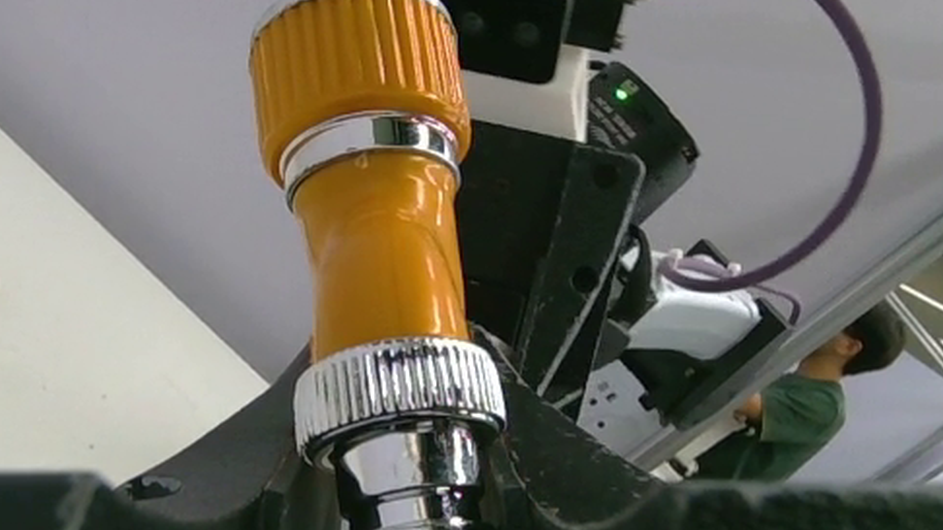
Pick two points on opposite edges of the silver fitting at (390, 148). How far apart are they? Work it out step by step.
Physical size ~ 2.9 cm
Endpoints: (281, 167), (455, 137)
Size in pixels = sqrt((455 - 281)**2 + (167 - 137)**2) = 177 px
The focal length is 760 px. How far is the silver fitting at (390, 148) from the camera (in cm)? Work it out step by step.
Distance from the camera = focal length * physical size / size in pixels = 760 * 2.9 / 177 = 12.5 cm
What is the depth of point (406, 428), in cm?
9.3
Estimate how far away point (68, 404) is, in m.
0.599
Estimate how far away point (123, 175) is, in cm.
85.5
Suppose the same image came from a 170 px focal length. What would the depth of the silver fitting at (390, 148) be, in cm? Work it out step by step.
Distance from the camera = focal length * physical size / size in pixels = 170 * 2.9 / 177 = 2.8 cm
